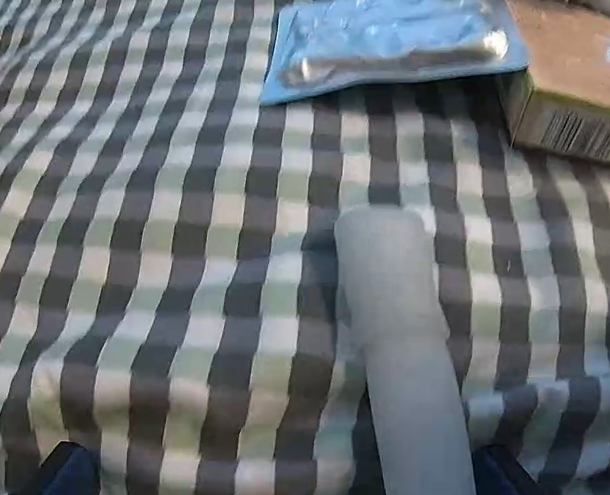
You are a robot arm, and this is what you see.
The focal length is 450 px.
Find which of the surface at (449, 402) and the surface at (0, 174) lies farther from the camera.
surface at (0, 174)
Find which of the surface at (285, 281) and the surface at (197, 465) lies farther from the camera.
surface at (285, 281)
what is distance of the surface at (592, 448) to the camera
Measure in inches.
3.4
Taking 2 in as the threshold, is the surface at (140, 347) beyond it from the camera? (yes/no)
yes
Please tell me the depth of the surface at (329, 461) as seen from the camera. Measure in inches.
3.4
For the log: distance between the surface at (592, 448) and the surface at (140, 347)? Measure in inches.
4.5
